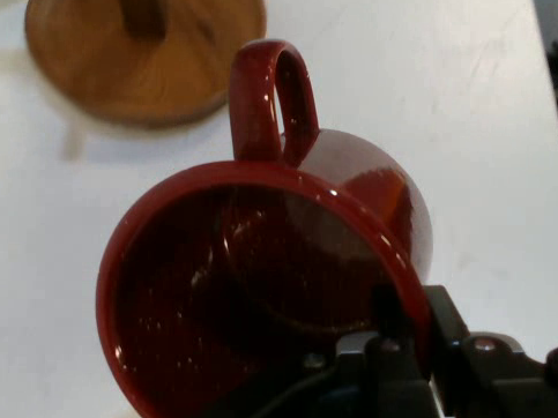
camera to the spot at column 229, row 169 distance pls
Give it in centimeters. No need to be exact. -> I'd estimate 17cm.
What depth would a depth sensor at the camera report for the spot at column 114, row 196 in centimeters? No need to be exact. -> The spot at column 114, row 196 sits about 41cm away.
Depth estimate for the spot at column 351, row 349, please. Give it in centimeters. No need to be exact. -> Maybe 15cm.
How far is the spot at column 129, row 79 from where the picture was taken in centimeters? No need to be exact. -> Somewhere near 43cm.
From the camera, how far is the spot at column 437, row 209 in centimeters? No need to be exact. -> It's roughly 40cm from the lens.
For the log: distance between the spot at column 114, row 196 and the spot at column 229, row 169 in centimeters? No need to be exact. -> Approximately 26cm.
Work out how far the spot at column 500, row 209 is from the camera's viewpoint. Give it in centimeters. No need to be exact. -> It's about 40cm away.
